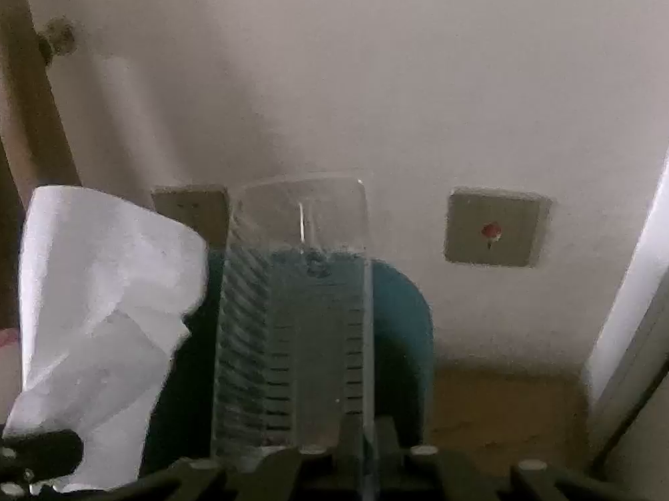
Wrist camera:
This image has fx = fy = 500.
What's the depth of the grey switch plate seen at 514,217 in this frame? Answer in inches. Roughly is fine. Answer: The depth is 16 in.
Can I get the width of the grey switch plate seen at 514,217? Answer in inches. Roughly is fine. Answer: Maybe 3 in.
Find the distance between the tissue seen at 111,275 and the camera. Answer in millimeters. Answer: About 162 mm from the camera.
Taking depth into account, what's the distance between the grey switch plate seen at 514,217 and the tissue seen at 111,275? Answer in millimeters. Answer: Roughly 346 mm.
